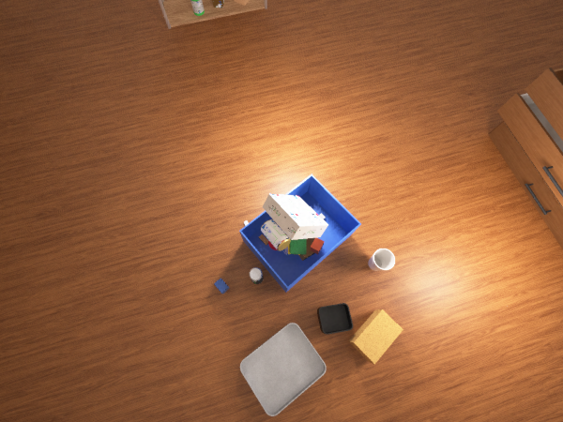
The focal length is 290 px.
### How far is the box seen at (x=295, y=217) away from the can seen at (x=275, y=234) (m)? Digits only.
0.12

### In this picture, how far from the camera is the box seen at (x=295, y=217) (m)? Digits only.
1.07

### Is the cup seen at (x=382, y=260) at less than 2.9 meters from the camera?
Yes.

